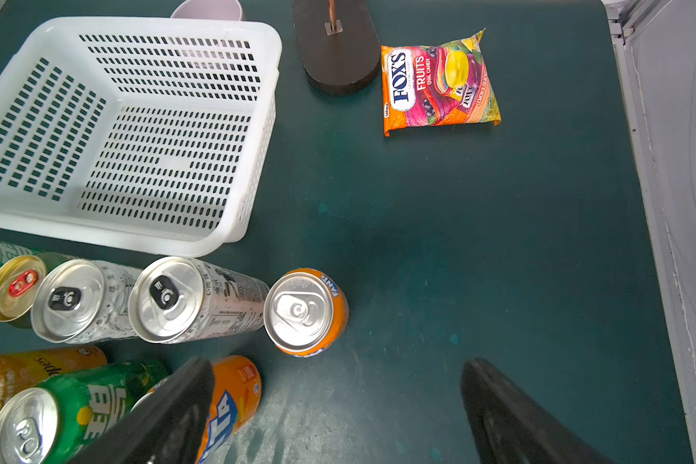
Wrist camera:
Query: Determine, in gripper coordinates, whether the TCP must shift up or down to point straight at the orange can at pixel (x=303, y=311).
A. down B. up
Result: A
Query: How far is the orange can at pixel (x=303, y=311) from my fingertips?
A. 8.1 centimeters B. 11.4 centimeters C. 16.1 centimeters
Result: B
